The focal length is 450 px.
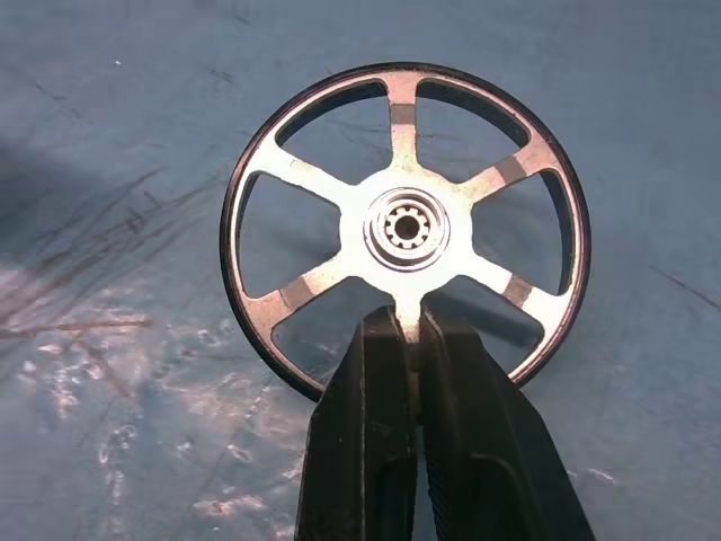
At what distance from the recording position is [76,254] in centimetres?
15.8

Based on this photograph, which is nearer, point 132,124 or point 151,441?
point 151,441

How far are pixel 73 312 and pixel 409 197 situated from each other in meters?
0.119

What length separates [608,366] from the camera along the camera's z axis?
11.8 centimetres

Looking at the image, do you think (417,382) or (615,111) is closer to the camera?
(417,382)

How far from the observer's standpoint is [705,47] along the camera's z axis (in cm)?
17.1

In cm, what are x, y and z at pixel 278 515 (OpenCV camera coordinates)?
(-1.9, 6.0, 10.9)

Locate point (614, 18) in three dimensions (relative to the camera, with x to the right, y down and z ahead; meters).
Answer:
(0.111, -0.109, 0.187)

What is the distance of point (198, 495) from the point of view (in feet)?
0.373

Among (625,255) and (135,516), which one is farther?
(625,255)

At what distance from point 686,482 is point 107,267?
17.9 centimetres

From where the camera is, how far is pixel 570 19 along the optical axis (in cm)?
19.0

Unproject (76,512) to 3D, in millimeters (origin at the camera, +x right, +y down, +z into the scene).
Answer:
(-73, 62, 115)

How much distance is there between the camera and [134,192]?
0.170 meters

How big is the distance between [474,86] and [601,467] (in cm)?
9.5

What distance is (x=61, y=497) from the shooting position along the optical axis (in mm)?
117

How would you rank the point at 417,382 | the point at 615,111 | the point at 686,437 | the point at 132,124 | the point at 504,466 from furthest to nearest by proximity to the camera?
the point at 132,124 → the point at 615,111 → the point at 686,437 → the point at 417,382 → the point at 504,466

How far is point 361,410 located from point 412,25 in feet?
0.633

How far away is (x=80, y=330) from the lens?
141 mm

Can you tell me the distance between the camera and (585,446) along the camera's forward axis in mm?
110

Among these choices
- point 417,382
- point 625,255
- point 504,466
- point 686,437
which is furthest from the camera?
point 625,255

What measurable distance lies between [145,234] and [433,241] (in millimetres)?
111

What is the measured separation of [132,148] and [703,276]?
0.208 meters
